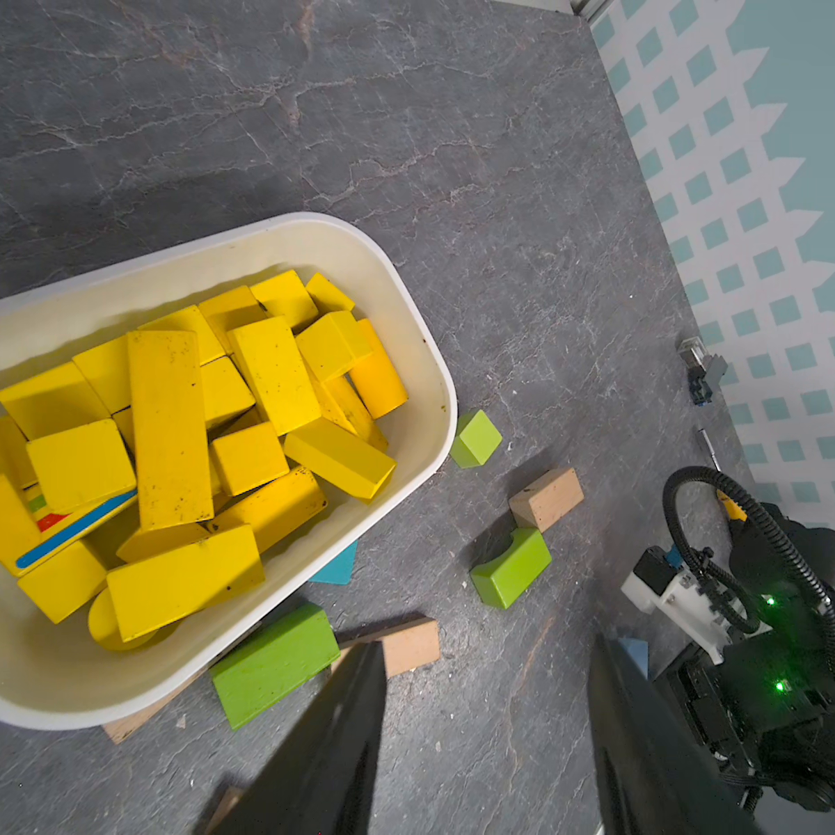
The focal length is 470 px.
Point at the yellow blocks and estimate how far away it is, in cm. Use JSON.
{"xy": [169, 427], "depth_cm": 22.9}
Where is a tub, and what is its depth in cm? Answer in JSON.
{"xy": [27, 687], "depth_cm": 17.9}
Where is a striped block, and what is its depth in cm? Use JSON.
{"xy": [78, 525], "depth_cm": 21.5}
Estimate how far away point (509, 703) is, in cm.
36.1
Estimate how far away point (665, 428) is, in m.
0.547
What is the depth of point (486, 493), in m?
0.382
